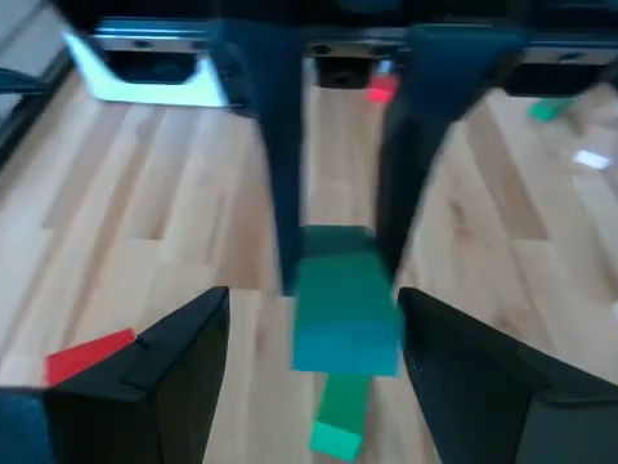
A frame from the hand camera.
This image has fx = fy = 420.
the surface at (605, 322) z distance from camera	35.0 cm
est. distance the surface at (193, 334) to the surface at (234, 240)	30.3 cm
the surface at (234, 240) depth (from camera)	37.3 cm
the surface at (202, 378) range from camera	7.8 cm
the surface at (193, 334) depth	7.4 cm
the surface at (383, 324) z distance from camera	9.7 cm
